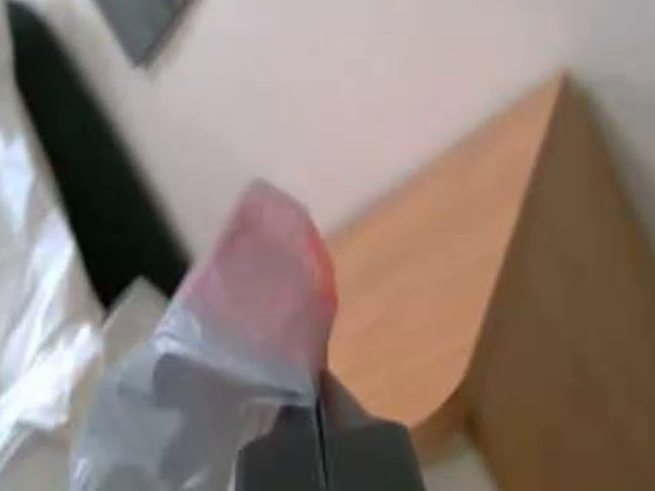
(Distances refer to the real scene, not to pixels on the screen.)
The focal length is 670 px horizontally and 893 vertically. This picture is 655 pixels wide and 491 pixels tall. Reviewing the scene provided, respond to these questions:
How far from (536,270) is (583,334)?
55 mm

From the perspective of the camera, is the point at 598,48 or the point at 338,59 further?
the point at 338,59

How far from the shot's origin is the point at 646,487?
44.3 centimetres

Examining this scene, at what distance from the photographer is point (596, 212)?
51.2 cm

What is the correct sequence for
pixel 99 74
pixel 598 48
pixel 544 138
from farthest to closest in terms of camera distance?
pixel 99 74
pixel 598 48
pixel 544 138

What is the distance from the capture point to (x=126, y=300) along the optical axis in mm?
767

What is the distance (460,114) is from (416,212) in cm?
9.9

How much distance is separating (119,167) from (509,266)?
546 mm

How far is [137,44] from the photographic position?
2.410 ft

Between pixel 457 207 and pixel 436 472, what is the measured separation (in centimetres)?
19.8

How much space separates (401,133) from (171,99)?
0.891ft

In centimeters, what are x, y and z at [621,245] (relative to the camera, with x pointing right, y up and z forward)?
(22.6, -0.1, 53.0)

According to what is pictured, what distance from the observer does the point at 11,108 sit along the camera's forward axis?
29.24 inches

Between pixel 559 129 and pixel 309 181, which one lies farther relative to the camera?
pixel 309 181

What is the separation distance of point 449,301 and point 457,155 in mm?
224

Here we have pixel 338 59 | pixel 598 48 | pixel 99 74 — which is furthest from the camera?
pixel 99 74

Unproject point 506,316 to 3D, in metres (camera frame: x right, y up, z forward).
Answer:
(0.097, -0.029, 0.367)

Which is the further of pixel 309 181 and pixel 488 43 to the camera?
pixel 309 181

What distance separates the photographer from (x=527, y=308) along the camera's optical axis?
15.29 inches

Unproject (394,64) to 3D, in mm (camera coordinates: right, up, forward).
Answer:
(60, 123, 625)

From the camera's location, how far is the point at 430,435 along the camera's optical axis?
31.5 cm

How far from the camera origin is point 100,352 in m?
0.67

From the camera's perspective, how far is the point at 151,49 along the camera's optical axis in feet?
2.40
